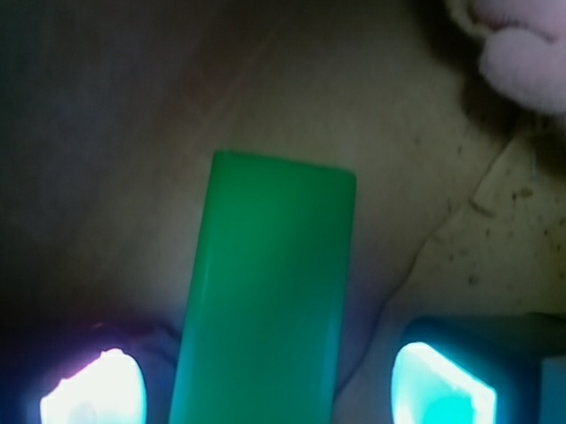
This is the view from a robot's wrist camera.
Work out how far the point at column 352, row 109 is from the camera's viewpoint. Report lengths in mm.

94 mm

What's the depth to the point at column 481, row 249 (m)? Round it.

0.09 m

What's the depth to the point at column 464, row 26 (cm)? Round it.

8 cm

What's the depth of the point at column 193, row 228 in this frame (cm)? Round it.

9 cm

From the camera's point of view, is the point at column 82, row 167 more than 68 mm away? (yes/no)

yes

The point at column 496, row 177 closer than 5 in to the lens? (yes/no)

yes

